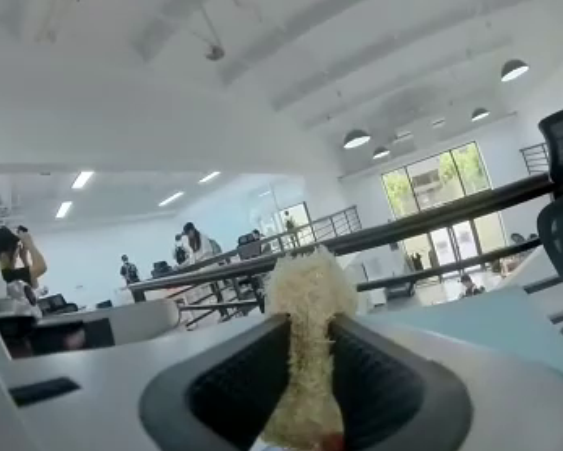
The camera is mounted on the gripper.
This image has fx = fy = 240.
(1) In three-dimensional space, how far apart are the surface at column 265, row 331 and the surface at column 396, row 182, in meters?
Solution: 6.70 m.
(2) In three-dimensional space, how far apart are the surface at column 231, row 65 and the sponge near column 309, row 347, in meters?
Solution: 4.17 m.
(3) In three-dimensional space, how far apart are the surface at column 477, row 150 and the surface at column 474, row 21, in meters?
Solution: 3.40 m.
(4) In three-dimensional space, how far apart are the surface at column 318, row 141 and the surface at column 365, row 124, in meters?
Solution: 1.37 m.
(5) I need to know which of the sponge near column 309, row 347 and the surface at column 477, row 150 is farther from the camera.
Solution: The surface at column 477, row 150.
